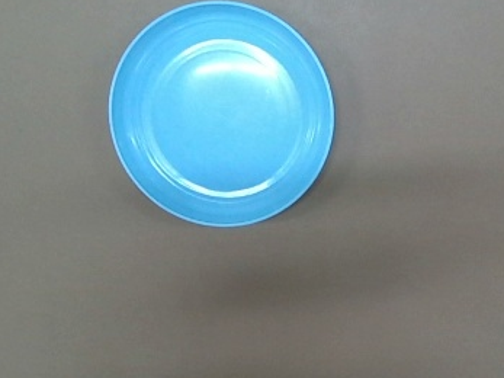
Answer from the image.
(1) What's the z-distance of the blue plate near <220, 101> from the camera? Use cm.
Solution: About 51.3 cm.
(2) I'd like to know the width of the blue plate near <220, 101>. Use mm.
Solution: That'd be about 196 mm.
